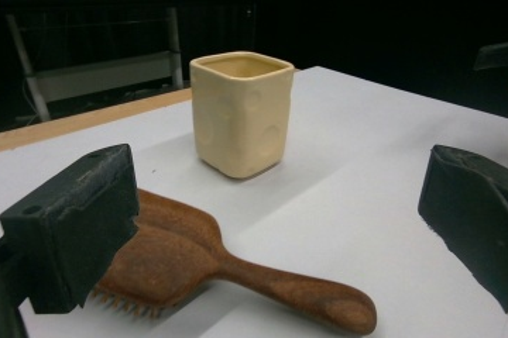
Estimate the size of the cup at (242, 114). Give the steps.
Real size ≈ 13.9 cm
Edges: (242, 51), (242, 178)
Apparent size = 178 - 51 = 127 px
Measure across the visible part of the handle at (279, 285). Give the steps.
Real size ≈ 9.9 cm
Edges: (222, 266), (376, 317)
Apparent size = √((376 - 222)² + (317 - 266)²) = 162 px
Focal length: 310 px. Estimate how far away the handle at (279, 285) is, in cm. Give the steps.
Depth = focal length · real size / apparent size = 310 · 9.9 / 162 = 18.9 cm
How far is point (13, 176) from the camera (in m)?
0.309
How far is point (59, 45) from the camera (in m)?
1.558
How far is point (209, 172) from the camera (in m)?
0.335
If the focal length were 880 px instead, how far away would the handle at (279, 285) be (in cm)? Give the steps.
Depth = focal length · real size / apparent size = 880 · 9.9 / 162 = 53.8 cm
